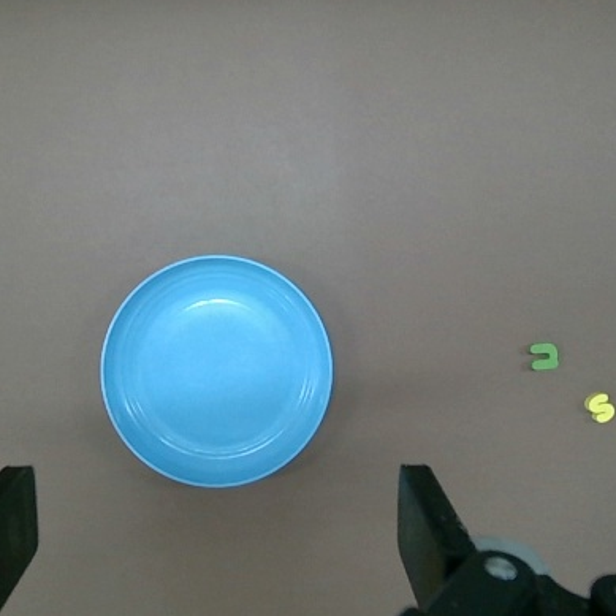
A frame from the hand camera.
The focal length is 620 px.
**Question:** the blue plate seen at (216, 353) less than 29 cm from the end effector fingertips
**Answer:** no

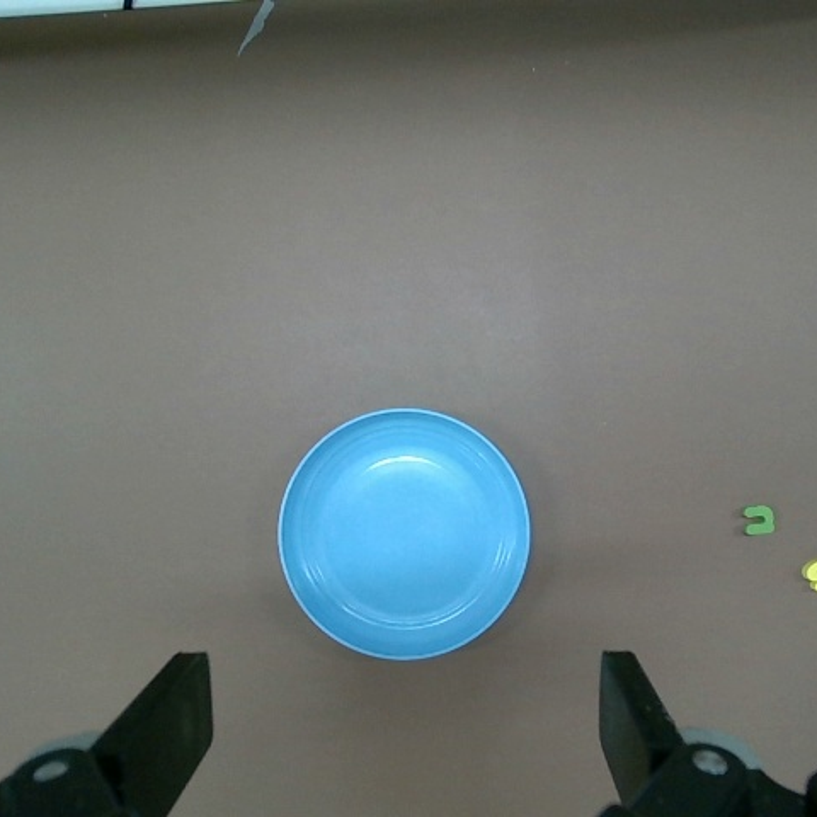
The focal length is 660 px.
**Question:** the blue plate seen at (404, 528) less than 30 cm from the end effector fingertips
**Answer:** no

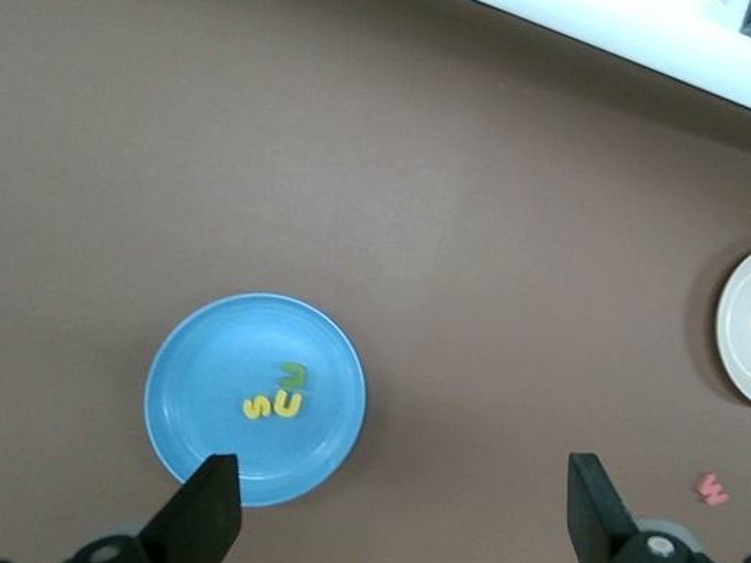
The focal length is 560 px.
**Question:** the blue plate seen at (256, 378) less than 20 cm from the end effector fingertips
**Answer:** no

